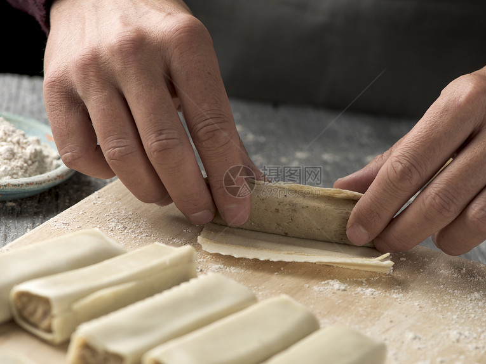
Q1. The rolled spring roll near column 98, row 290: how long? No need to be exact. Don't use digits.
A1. seven centimetres

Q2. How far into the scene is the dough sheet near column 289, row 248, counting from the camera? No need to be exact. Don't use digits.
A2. thirty-six centimetres

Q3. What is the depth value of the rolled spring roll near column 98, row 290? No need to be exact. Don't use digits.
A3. thirty centimetres

